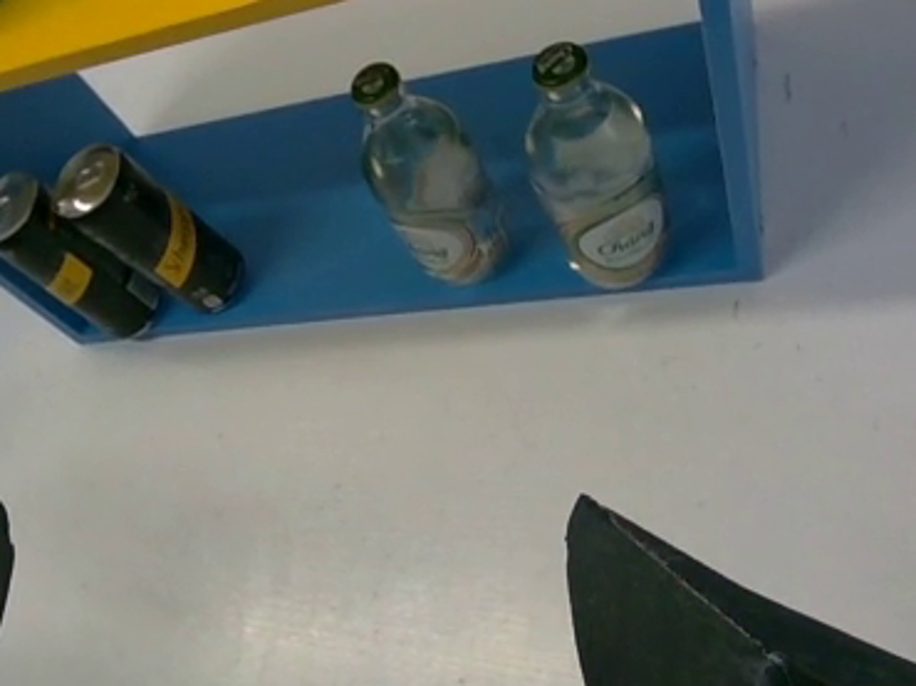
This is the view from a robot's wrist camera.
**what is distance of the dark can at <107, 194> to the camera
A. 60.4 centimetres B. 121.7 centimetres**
A. 60.4 centimetres

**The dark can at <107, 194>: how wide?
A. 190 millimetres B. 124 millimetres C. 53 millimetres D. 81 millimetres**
C. 53 millimetres

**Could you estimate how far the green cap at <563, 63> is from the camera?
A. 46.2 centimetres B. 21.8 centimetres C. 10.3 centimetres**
A. 46.2 centimetres

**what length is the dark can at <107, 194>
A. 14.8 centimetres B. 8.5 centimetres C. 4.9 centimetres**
A. 14.8 centimetres

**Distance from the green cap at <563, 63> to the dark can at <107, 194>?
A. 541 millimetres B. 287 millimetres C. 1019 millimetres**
B. 287 millimetres

